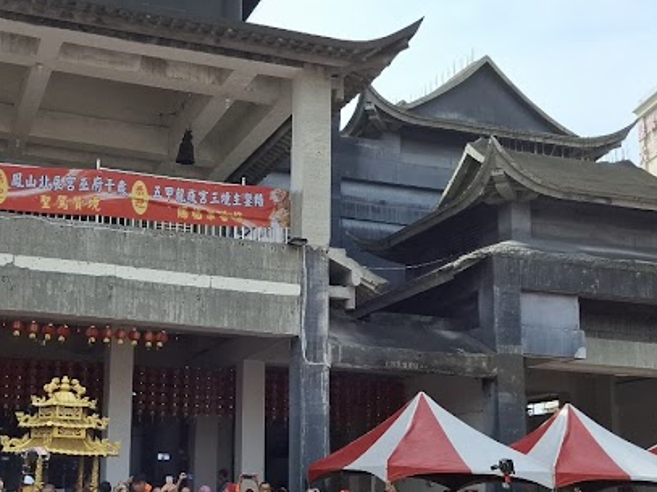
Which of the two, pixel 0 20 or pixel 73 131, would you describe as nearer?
pixel 0 20

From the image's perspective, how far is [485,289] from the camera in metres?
20.3

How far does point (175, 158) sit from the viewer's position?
22.0 meters

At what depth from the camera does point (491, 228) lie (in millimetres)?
21638

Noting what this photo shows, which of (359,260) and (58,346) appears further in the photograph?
(359,260)

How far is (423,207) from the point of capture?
91.5 feet

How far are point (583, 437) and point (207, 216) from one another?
7582 mm

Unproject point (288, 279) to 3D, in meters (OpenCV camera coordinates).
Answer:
(-0.76, 0.64, 17.27)

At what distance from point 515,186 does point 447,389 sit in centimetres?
477

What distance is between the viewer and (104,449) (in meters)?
14.7

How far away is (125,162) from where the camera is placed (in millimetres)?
22577

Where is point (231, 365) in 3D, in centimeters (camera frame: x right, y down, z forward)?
(-213, 263, 2016)

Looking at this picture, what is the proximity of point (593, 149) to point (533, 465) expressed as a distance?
16.3 metres

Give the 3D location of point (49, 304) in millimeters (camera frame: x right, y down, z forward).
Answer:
(-4794, 977, 15479)

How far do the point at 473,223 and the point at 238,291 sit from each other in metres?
7.60

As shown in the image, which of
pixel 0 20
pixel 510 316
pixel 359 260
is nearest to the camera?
pixel 0 20

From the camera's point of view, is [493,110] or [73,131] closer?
[73,131]

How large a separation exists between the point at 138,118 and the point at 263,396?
7.35 metres

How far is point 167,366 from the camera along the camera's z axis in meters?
19.9

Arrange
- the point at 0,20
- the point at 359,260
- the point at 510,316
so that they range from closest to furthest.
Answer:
the point at 0,20 → the point at 510,316 → the point at 359,260

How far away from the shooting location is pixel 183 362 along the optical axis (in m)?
21.6

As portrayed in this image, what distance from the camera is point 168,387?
754 inches

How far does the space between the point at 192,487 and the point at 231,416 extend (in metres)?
1.80
